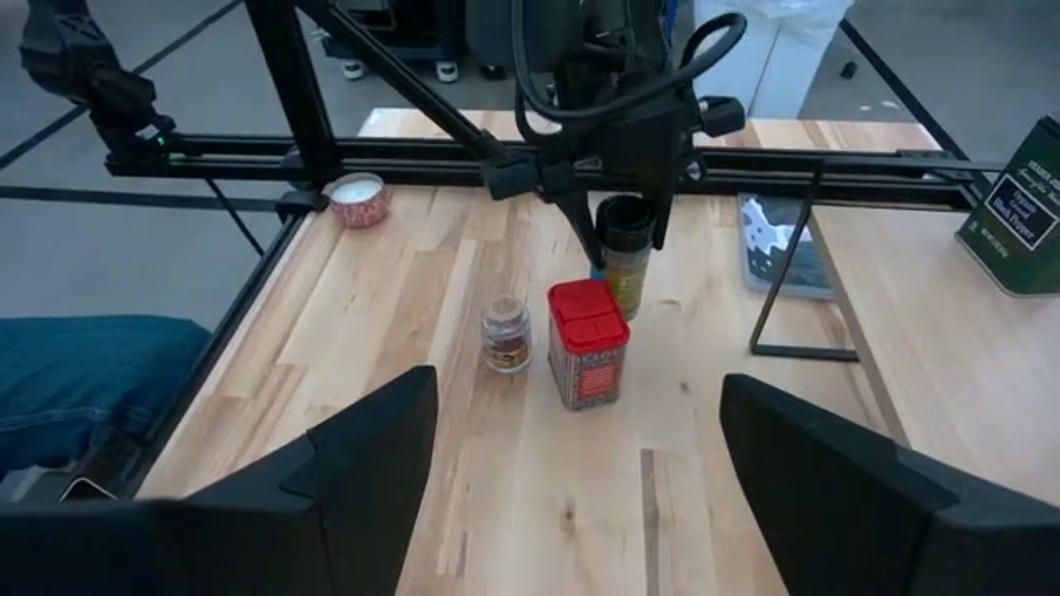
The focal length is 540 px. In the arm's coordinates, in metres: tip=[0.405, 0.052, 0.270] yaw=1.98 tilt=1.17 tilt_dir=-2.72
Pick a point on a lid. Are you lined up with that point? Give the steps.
Lid: at (587, 315)
Where the gripper would land if lowered straight down: below the image
Offset right in the image ≈ 0.021 m
Offset up in the image ≈ 0.206 m
Image right, in the arm's axes = (cos(yaw), sin(yaw)) = (cos(1.98), sin(1.98)) = (-0.398, 0.917)
Image up, in the arm's axes = (-sin(yaw), cos(yaw)) = (-0.917, -0.398)
Move = offset right × image right + offset up × image up = 0.021 × (-0.398, 0.917) + 0.206 × (-0.917, -0.398) = (-0.197, -0.063) m
New position = tip + move = (0.405, 0.052) + (-0.197, -0.063) = (0.208, -0.011) m
Length of the move = √((-0.197)² + (-0.063)²) = 0.207 m
Lined up (within 0.02 m)? 0.207 ≥ 0.02, so no
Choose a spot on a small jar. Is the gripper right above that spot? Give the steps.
Small jar: at (505, 317)
Where the gripper would land if lowered straight down: below the image
Offset right in the image ≈ -0.040 m
Offset up in the image ≈ 0.227 m
Image right, in the arm's axes = (cos(yaw), sin(yaw)) = (cos(1.98), sin(1.98)) = (-0.398, 0.917)
Image up, in the arm's axes = (-sin(yaw), cos(yaw)) = (-0.917, -0.398)
Move = offset right × image right + offset up × image up = -0.040 × (-0.398, 0.917) + 0.227 × (-0.917, -0.398) = (-0.192, -0.127) m
New position = tip + move = (0.405, 0.052) + (-0.192, -0.127) = (0.213, -0.075) m
Length of the move = √((-0.192)² + (-0.127)²) = 0.230 m
Lined up (within 0.02 m)? 0.230 ≥ 0.02, so no
